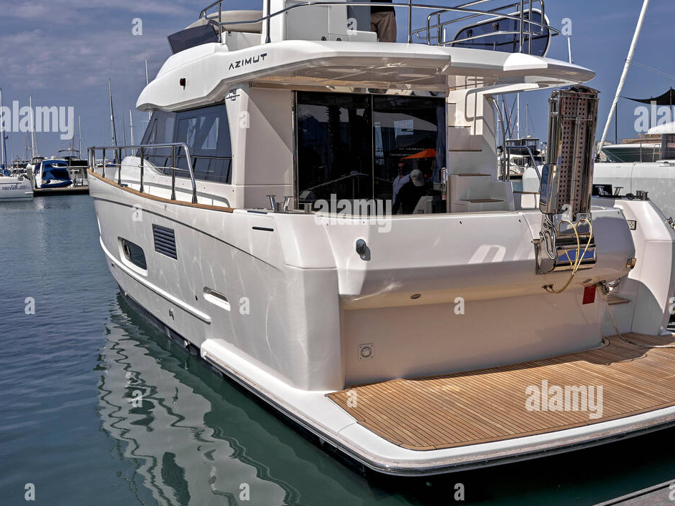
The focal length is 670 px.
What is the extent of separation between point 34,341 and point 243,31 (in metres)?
4.64

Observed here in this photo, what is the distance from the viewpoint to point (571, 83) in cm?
610

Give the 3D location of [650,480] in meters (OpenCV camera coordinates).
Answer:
(2.13, 1.55, 4.53)

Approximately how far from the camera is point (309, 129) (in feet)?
20.4

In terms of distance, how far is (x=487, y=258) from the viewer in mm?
4933

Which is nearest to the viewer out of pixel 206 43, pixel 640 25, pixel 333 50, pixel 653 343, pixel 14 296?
pixel 333 50

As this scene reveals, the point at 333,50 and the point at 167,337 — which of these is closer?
the point at 333,50

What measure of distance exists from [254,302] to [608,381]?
2.79 meters

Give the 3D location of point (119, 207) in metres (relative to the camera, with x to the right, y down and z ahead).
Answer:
(-2.83, -0.59, 8.76)

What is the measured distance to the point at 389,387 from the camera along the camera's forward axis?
495 centimetres

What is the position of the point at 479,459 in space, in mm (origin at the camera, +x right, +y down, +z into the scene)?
(838, 1211, 3934)

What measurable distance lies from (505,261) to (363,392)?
56.4 inches

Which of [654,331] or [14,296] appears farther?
[14,296]

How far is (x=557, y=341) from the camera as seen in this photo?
5.64 meters

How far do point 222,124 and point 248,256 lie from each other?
184 cm

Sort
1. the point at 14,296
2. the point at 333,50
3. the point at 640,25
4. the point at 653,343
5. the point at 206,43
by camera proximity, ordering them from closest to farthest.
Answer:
the point at 333,50 → the point at 653,343 → the point at 206,43 → the point at 14,296 → the point at 640,25

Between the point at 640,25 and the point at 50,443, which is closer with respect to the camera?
the point at 50,443

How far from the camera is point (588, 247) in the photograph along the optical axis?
17.1 ft

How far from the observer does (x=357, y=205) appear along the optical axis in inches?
249

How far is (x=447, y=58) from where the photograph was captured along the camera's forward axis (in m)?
5.12

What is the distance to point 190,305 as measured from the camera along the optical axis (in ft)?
22.1

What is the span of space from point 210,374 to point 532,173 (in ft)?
51.6

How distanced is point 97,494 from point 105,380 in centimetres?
253
